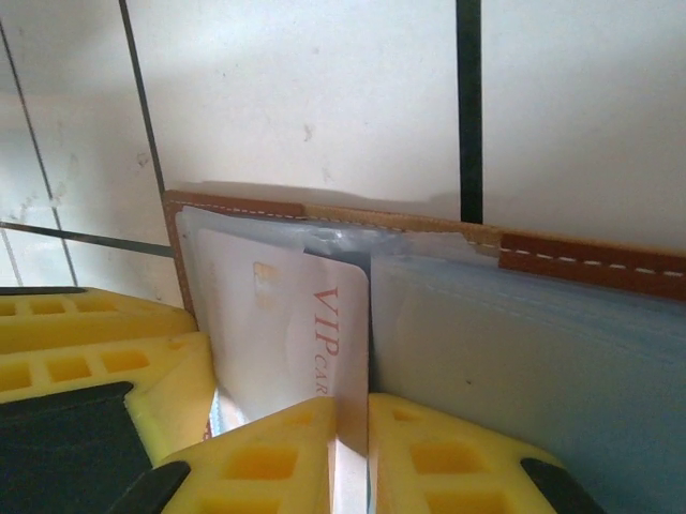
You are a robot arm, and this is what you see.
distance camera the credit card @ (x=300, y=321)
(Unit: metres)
Its depth is about 0.094 m.
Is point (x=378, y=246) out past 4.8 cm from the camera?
yes
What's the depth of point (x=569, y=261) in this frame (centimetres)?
Approximately 6.3 cm.
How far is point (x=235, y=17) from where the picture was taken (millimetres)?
Looks like 93 mm.
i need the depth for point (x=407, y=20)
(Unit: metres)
Its depth is about 0.069 m.
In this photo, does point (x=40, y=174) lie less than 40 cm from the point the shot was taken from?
yes
